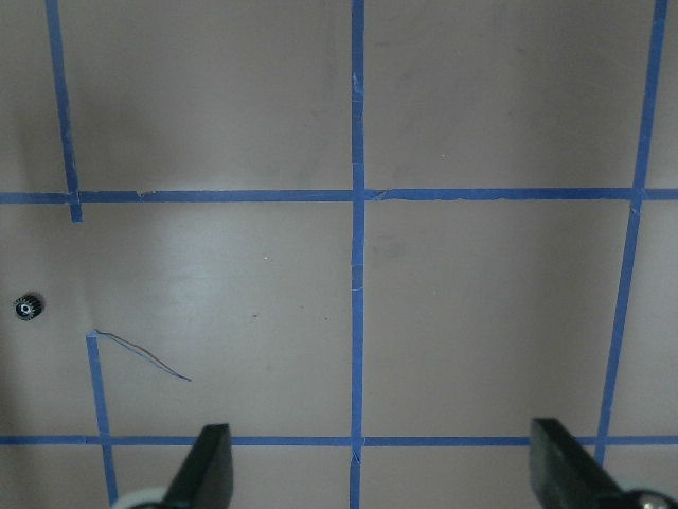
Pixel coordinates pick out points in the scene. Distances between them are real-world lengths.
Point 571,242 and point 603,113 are 109 millimeters apart.
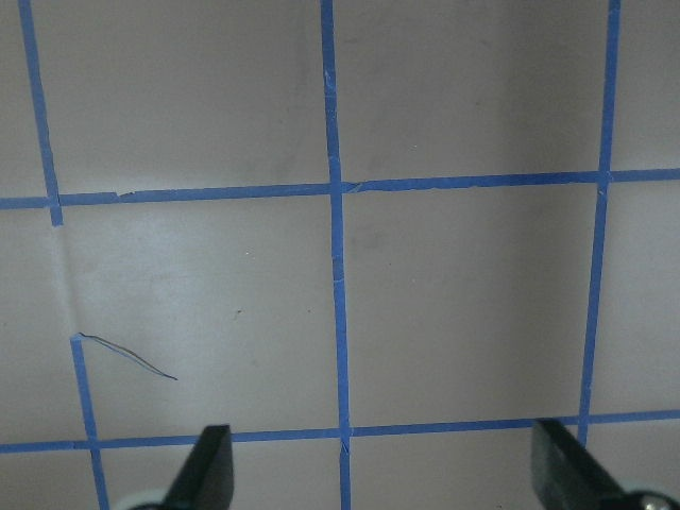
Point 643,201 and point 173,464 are 512 millimeters apart.
